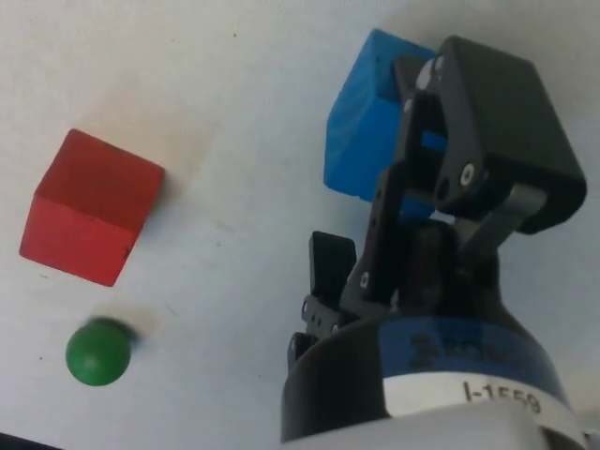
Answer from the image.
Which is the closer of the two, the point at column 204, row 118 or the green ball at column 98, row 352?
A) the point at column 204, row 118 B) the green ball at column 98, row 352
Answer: A
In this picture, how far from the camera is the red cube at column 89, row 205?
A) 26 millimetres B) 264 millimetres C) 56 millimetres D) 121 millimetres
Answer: B
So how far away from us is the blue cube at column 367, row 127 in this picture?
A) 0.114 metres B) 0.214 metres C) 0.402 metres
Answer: B
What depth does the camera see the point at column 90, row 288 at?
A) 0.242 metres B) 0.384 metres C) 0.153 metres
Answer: B
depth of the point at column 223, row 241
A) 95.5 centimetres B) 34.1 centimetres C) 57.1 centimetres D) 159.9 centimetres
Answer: B
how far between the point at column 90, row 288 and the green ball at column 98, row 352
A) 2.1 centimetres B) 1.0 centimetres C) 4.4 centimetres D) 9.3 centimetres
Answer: C
